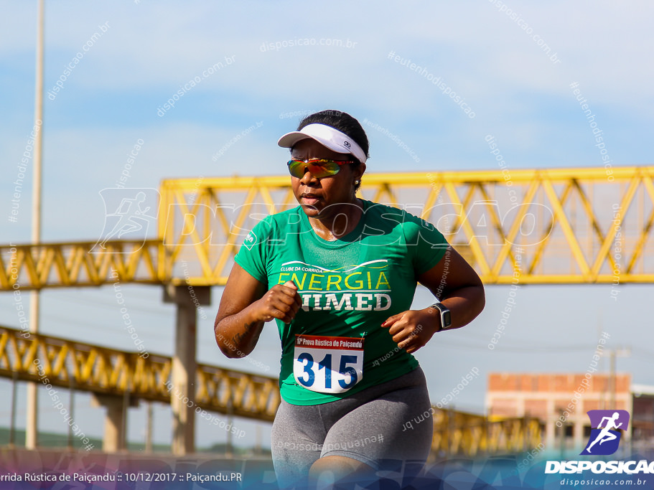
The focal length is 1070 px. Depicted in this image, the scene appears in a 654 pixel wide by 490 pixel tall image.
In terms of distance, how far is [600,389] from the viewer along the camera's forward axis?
78.2 meters

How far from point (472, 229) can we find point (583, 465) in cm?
2680

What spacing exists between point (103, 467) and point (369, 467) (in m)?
1.97

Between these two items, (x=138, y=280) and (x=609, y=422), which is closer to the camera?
(x=609, y=422)

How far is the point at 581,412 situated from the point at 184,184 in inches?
1581

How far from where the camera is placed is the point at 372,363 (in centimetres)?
400

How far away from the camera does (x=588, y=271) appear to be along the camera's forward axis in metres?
30.1

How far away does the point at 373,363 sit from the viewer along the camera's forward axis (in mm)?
4000

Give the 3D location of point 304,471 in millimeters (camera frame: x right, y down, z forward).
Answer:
(-83, 845, 3976)

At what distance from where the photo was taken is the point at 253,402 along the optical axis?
35508 mm

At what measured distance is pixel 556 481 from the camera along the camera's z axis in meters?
4.53

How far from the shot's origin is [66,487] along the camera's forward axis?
15.0 ft

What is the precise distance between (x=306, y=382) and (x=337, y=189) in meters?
0.75

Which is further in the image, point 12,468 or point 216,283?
point 216,283

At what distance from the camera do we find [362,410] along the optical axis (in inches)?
157

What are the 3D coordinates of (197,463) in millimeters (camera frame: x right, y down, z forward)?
(-558, 937, 4576)

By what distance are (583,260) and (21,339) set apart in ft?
52.3

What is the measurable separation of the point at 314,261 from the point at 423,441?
81 cm

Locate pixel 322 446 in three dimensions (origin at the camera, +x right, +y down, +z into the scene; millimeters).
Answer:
(-16, 760, 4020)

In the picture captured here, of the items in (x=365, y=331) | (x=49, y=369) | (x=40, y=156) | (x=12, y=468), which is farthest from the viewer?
(x=40, y=156)

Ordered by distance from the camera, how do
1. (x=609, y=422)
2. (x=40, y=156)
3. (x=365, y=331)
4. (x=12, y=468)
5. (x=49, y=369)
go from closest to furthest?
(x=365, y=331) → (x=12, y=468) → (x=609, y=422) → (x=49, y=369) → (x=40, y=156)

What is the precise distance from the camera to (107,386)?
104ft

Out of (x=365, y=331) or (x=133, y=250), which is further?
(x=133, y=250)
